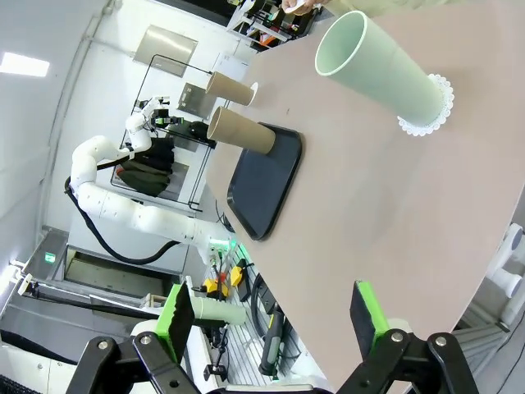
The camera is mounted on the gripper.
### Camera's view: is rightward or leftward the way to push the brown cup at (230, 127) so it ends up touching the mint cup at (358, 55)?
rightward

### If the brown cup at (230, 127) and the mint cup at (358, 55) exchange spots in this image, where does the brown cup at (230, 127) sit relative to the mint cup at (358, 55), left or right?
right

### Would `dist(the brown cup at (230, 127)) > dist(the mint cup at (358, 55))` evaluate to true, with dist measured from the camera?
yes

